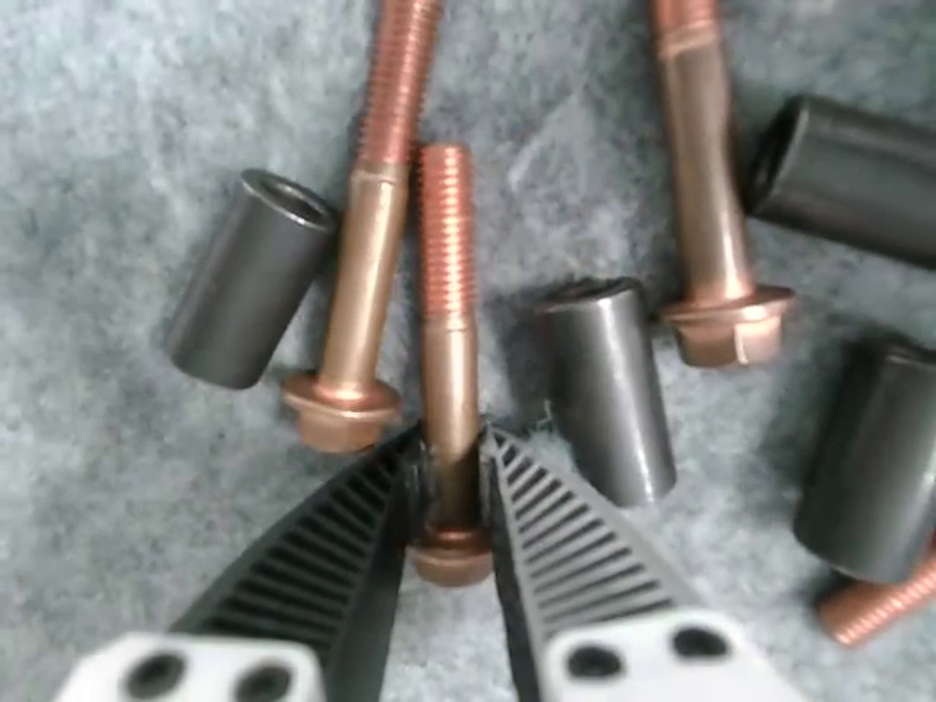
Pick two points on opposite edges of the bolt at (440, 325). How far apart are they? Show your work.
Real size ~ 7.1 cm
Edges: (431, 144), (453, 585)
Apparent size = sqrt((453 - 431)**2 + (585 - 144)**2) = 442 px
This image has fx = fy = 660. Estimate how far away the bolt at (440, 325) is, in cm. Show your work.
Depth = focal length * real size / apparent size = 660 * 7.1 / 442 = 10.6 cm
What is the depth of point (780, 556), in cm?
11.3
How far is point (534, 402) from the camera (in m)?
0.11
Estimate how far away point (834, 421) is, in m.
0.10
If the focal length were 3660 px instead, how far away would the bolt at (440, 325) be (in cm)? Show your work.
Depth = focal length * real size / apparent size = 3660 * 7.1 / 442 = 58.8 cm
